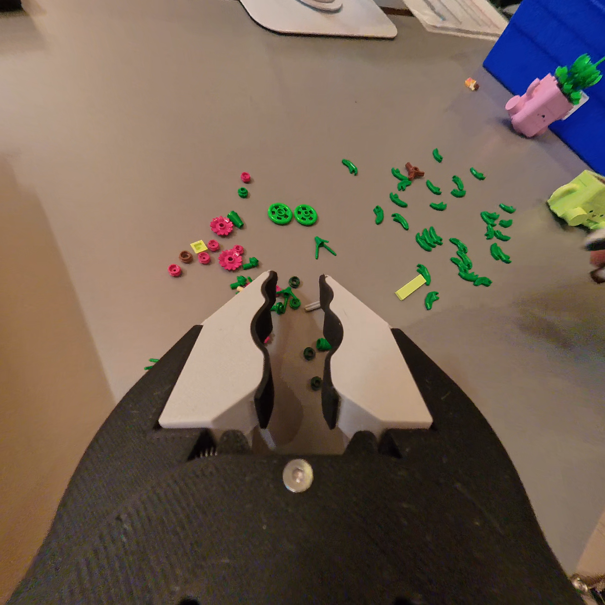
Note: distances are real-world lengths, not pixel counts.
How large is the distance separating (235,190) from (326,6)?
0.33 m

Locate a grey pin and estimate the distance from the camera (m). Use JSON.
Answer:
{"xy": [312, 306], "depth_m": 0.174}

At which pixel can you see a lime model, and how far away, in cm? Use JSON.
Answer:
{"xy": [581, 201], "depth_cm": 27.6}

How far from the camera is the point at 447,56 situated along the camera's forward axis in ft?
1.27

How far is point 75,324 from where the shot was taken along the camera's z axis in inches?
5.31

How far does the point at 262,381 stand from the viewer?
0.07 metres

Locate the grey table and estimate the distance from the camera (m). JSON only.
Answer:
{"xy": [164, 114], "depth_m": 0.203}

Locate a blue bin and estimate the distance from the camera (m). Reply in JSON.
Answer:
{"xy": [550, 42], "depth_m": 0.343}

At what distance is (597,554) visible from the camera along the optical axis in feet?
0.54

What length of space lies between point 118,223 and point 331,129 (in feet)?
0.69

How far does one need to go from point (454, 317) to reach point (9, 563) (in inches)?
10.87

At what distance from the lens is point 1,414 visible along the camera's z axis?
0.12 meters

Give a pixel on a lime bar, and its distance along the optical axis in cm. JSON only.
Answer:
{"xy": [410, 287], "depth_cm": 20.1}

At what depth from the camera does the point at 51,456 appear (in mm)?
114

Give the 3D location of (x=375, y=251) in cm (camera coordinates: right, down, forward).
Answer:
(6.0, -4.2, 20.9)

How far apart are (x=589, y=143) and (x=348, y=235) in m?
0.44

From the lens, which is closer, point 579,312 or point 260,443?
point 260,443

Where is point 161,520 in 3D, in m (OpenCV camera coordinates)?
(-0.025, 0.038, 0.044)

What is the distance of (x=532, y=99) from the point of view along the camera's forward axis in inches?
12.60

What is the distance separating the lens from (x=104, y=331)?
137 mm

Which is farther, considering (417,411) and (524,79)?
(524,79)

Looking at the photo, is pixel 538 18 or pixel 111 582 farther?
pixel 538 18
